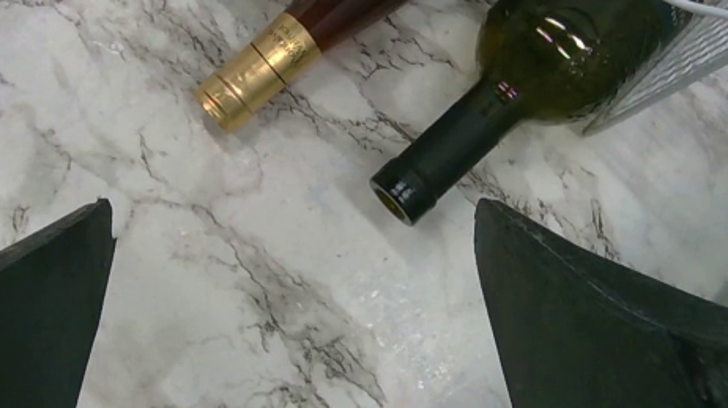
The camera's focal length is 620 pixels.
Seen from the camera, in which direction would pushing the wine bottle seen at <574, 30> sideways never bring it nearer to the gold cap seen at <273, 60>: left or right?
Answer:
right
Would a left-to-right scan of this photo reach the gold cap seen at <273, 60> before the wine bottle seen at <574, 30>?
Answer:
yes
